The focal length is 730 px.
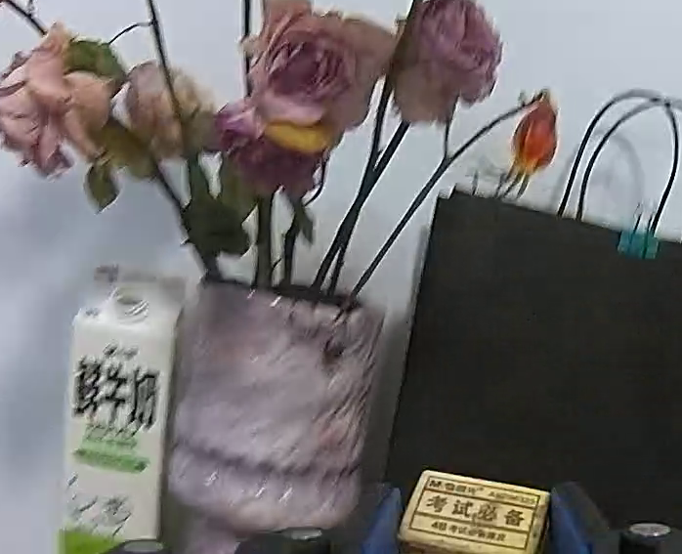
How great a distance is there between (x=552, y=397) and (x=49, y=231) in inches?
16.99

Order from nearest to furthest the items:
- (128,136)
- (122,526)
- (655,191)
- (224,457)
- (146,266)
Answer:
(128,136) < (224,457) < (122,526) < (655,191) < (146,266)

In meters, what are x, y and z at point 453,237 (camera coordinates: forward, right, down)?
(0.448, 0.069, -0.024)

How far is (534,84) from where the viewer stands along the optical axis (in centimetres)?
53.7

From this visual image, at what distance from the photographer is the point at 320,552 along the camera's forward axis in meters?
0.098

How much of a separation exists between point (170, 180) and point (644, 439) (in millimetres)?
337

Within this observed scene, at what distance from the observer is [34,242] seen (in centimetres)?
59.7

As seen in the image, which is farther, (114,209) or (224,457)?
(114,209)

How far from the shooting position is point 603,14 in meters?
0.528

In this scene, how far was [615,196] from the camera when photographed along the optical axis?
20.95 inches

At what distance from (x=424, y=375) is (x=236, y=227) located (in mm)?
148

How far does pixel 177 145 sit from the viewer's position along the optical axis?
438mm

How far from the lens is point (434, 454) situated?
1.463ft

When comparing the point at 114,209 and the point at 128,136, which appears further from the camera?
the point at 114,209

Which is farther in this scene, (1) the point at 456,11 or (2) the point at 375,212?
(2) the point at 375,212

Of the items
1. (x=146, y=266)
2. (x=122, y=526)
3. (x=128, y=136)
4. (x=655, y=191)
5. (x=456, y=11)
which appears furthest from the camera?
(x=146, y=266)

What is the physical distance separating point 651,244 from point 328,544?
396 mm

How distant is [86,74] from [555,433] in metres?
0.350

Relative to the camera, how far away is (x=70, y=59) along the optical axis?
0.355 meters

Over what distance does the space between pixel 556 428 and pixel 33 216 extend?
1.508 feet

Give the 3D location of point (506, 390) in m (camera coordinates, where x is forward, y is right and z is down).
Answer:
(0.443, 0.103, 0.071)

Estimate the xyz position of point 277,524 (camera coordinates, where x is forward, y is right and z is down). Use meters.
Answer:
(0.439, -0.043, 0.153)

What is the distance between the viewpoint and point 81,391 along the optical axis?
47.6 cm
